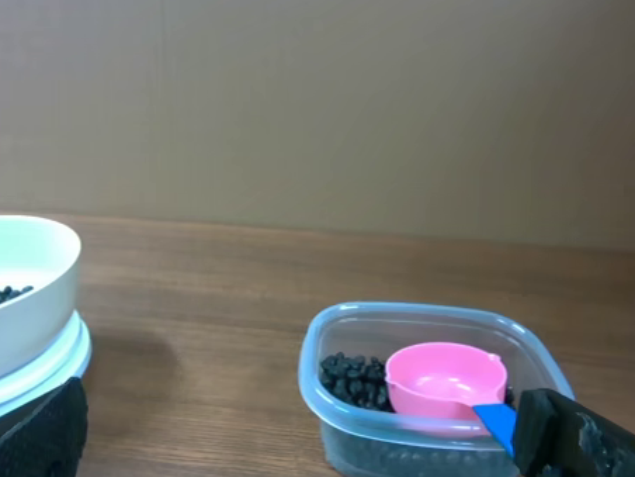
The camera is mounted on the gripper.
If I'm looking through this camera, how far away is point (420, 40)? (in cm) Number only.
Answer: 54.2
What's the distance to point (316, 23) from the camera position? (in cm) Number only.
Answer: 53.8
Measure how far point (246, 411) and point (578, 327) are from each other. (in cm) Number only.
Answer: 34.0
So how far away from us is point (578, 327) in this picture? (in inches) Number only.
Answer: 18.1
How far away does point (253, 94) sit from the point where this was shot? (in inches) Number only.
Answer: 22.6
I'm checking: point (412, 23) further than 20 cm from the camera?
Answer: Yes.
